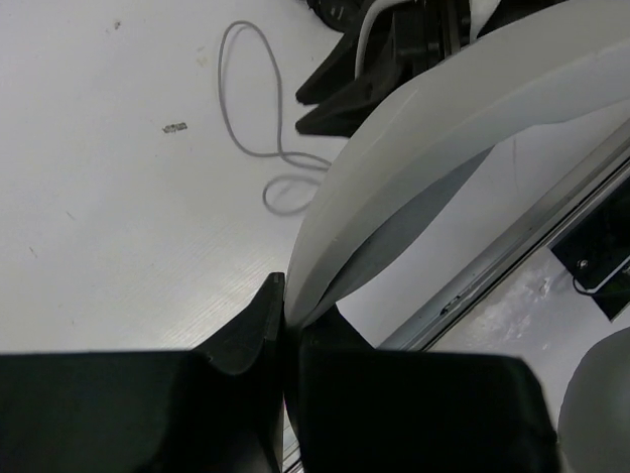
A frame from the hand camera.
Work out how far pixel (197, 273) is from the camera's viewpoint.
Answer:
Around 498mm
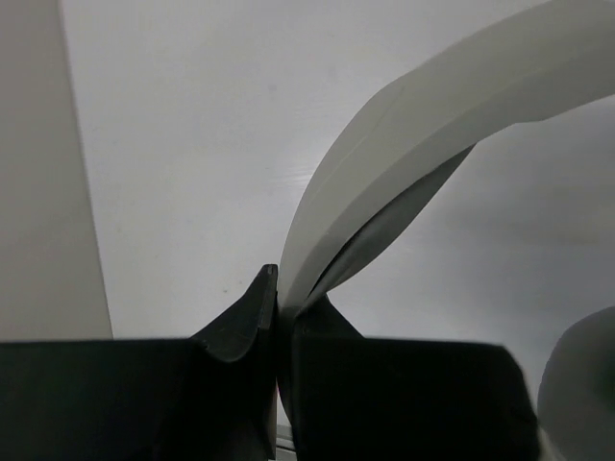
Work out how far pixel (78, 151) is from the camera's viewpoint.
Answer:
Around 511mm
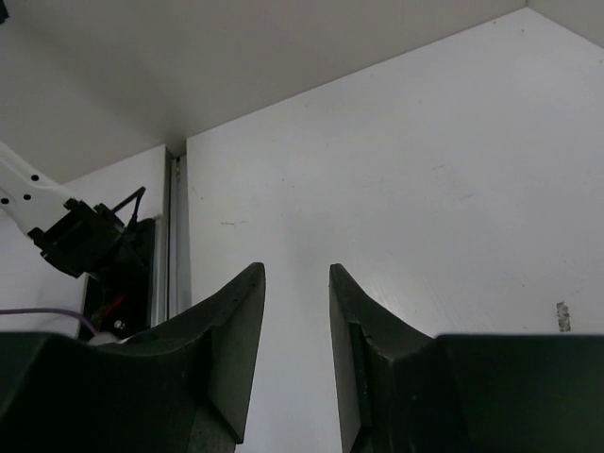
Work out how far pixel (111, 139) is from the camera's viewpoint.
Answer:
Around 689mm
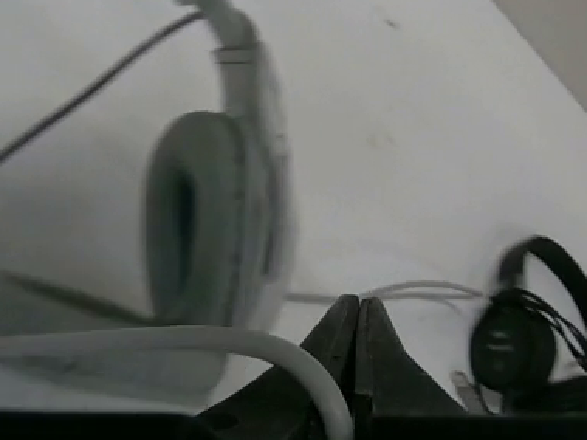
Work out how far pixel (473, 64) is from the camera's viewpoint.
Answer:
Around 584mm
